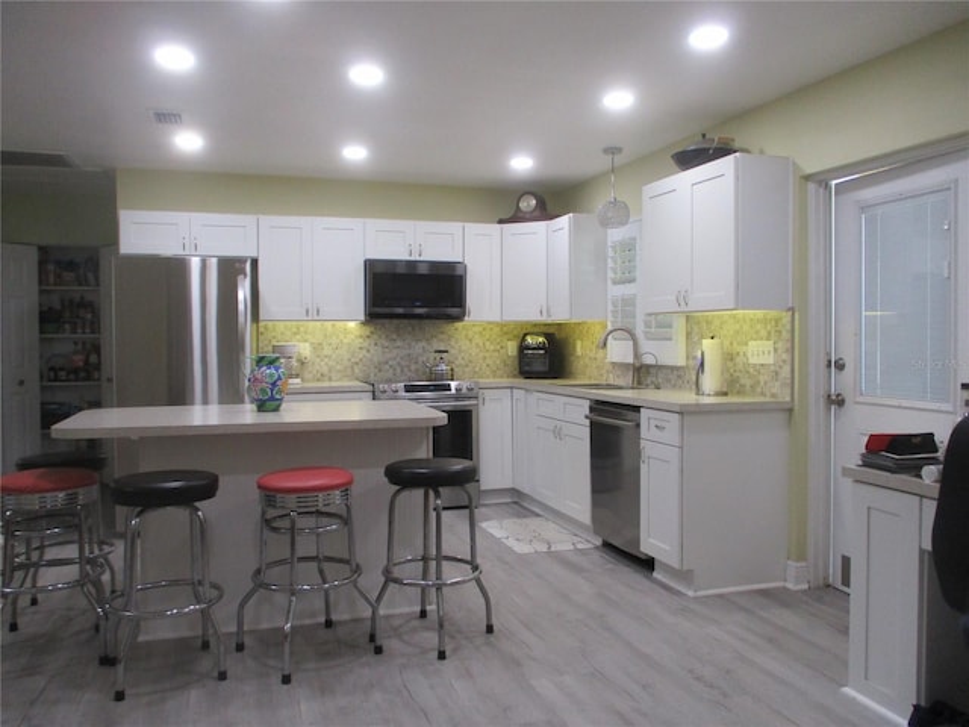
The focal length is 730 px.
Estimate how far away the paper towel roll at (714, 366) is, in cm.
408.2
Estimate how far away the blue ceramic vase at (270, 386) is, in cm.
325.4
